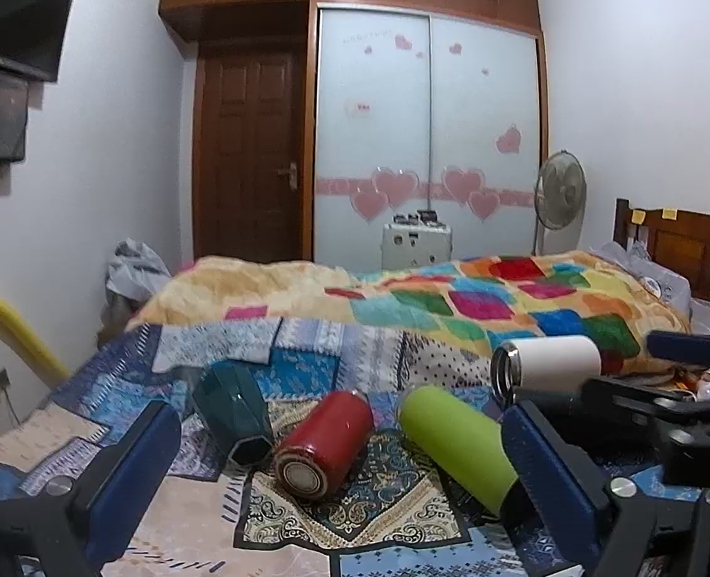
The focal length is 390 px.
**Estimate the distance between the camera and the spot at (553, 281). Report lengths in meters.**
1.12 m

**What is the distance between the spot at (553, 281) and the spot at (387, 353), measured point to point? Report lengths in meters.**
0.73 m

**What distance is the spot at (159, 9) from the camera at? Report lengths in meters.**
1.78 m

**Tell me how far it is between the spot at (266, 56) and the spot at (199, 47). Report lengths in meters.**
0.56 m

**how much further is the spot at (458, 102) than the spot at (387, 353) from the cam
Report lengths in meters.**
1.45 m

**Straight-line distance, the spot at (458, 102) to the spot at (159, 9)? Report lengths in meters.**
2.04 m

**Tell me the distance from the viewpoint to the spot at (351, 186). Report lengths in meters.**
2.24 m

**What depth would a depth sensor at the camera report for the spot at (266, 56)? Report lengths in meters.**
2.52 m

